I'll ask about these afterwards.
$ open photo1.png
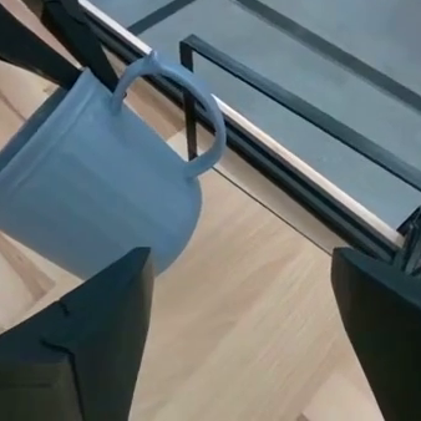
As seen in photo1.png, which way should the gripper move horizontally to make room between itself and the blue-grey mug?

Right

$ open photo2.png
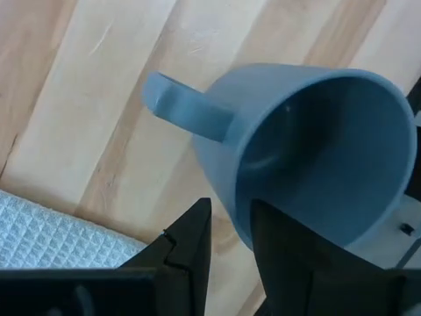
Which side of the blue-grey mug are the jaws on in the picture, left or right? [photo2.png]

Left

